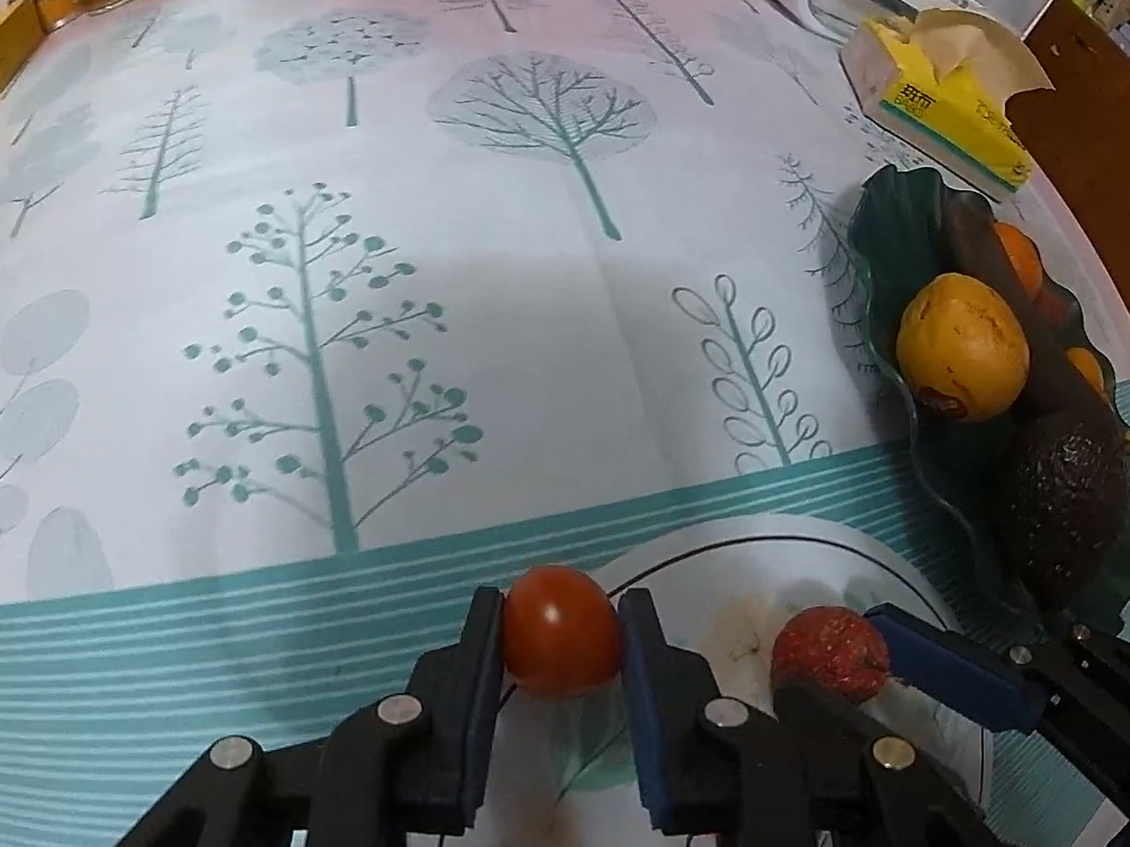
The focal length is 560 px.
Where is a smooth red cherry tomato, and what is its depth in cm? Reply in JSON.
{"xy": [557, 627], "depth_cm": 10.6}
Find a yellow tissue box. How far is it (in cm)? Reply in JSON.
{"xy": [941, 103], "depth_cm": 22.7}
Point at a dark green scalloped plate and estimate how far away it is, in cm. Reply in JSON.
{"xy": [900, 251], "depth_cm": 19.3}
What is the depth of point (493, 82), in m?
0.196
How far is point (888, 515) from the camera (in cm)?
16.1
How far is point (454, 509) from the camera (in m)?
0.136
